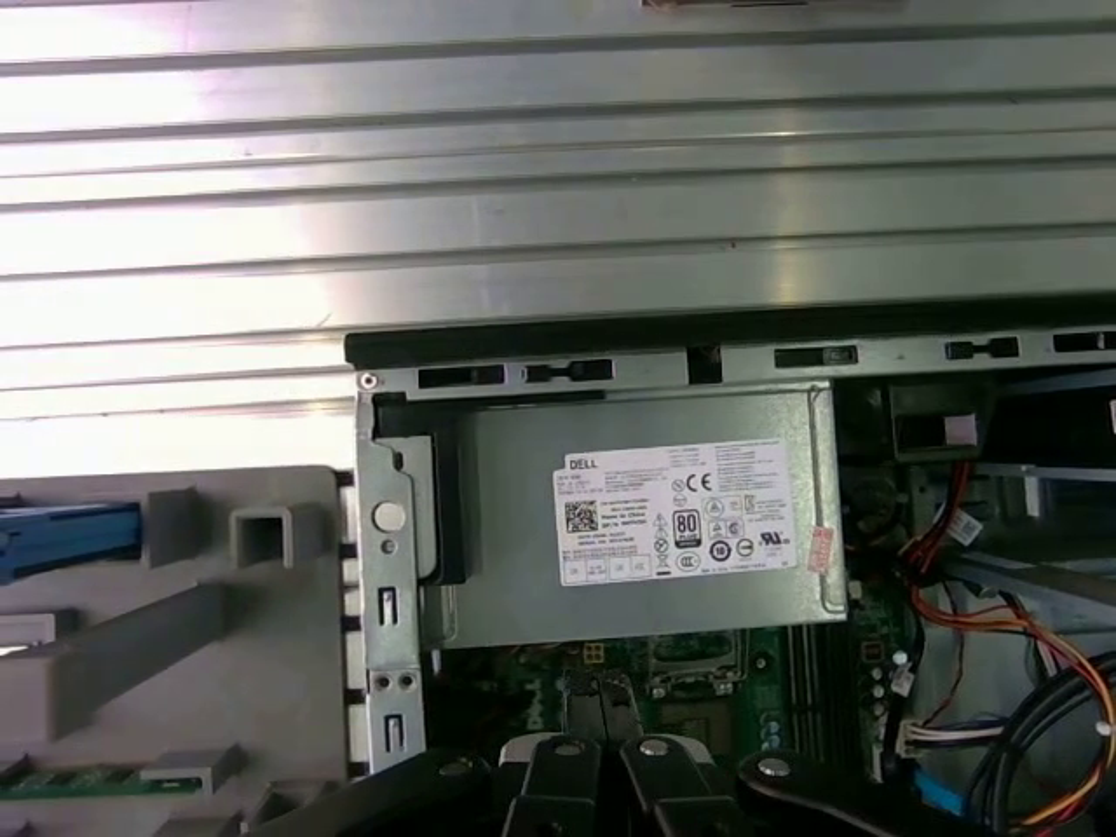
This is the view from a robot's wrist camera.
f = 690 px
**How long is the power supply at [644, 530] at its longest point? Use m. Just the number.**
0.121

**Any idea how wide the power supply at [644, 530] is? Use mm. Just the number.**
77

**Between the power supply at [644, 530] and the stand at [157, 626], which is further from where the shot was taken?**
stand

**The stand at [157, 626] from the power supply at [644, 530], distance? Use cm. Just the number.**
22.9

